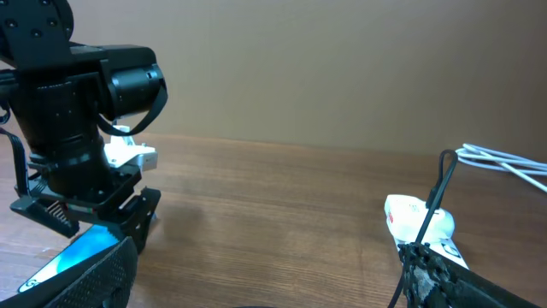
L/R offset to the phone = left 22 centimeters
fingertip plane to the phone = 19 centimeters
